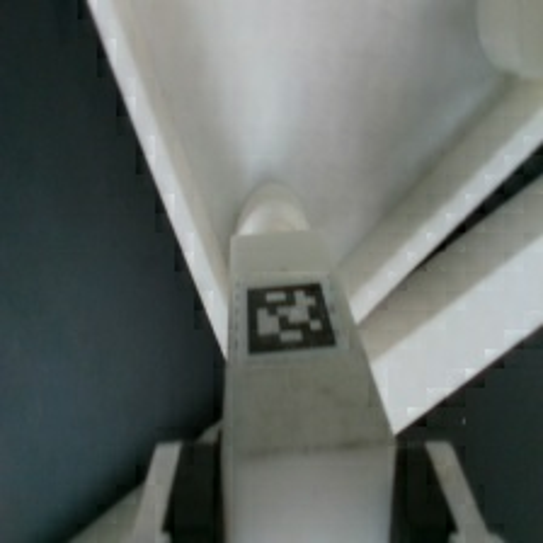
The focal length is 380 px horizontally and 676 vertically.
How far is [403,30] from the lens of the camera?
0.152 meters

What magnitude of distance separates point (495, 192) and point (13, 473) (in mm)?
226

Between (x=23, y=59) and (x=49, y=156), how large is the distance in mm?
22

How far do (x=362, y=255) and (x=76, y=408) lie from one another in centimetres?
13.0

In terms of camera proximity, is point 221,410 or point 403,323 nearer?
point 403,323

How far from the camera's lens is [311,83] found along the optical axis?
0.153 metres

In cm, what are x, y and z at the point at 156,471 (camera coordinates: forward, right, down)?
(7.7, -2.4, 2.3)

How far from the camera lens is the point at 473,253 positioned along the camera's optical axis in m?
0.157

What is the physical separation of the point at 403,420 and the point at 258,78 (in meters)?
0.094

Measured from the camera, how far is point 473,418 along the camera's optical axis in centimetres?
18.5

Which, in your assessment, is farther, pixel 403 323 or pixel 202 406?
pixel 202 406

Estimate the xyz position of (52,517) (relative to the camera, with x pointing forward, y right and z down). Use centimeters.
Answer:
(17.7, -10.3, 6.5)

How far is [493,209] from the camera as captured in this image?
0.168m

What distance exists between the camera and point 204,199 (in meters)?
0.135

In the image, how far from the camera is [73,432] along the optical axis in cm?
17.2

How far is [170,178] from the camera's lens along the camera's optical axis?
129 mm

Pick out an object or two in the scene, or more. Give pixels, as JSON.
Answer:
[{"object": "leg", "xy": [301, 364]}]
